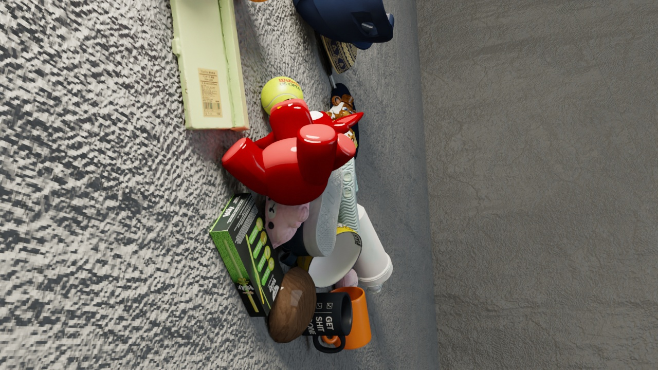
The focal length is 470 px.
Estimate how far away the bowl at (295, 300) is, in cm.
71.7
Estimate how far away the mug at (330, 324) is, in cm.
80.1
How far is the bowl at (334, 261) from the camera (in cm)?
81.3
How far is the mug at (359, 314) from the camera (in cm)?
91.1
